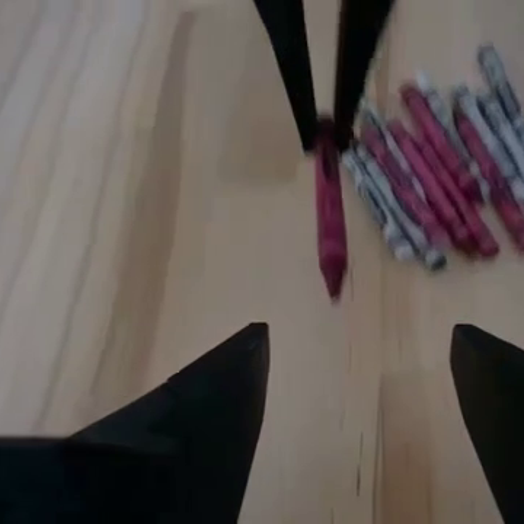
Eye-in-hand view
If the robot turns its camera a little to the right, does the silvery-grey crayon located at (x=488, y=57) move toward the middle of the view?

yes

Suppose the picture is drawn on a screen starting at its bottom row. Which shows up first, the grey crayon located at (x=368, y=191) or the silvery-grey crayon located at (x=488, y=57)?

the grey crayon

If a laser pointer held at the grey crayon located at (x=368, y=191) put its dot on the silvery-grey crayon located at (x=488, y=57), in which direction across the image was it shining, left or right?

right

In a 1x2 grid whose cells are indexed by decreasing x, which cell contains the grey crayon located at (x=368, y=191), column 1 or column 0?

column 0

